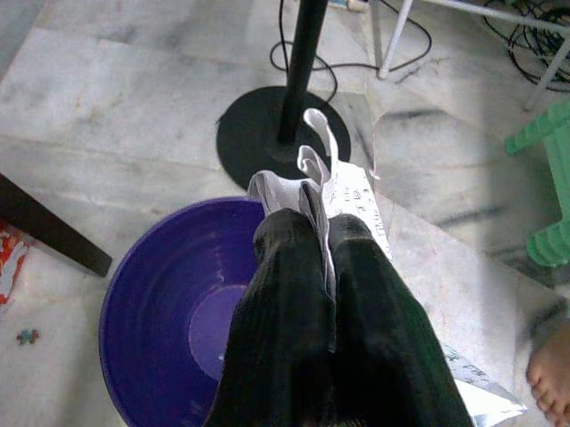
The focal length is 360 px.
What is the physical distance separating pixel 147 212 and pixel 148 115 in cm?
22.1

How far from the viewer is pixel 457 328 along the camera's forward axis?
70.8 cm

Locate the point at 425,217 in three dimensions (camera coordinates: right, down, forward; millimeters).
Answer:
(303, 14, 781)

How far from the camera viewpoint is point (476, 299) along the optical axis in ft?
2.412

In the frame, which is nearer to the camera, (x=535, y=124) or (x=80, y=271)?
(x=80, y=271)

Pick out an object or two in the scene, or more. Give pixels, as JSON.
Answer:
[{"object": "crumpled white paper", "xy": [313, 175]}]

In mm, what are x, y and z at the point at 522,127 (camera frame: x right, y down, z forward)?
(592, -208, 901)

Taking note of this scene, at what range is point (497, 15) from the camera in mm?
791

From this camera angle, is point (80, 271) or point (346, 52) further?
point (346, 52)

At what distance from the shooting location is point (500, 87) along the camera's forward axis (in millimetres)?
934

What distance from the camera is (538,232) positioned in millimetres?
776

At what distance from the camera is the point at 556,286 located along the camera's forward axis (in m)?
0.776

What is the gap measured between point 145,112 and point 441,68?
2.402ft

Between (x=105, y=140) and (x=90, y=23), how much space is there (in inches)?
12.31

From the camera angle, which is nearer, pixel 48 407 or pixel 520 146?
pixel 48 407

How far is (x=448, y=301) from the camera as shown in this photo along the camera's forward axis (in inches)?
28.50

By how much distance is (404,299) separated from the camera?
0.062 m

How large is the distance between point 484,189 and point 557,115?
20.5cm
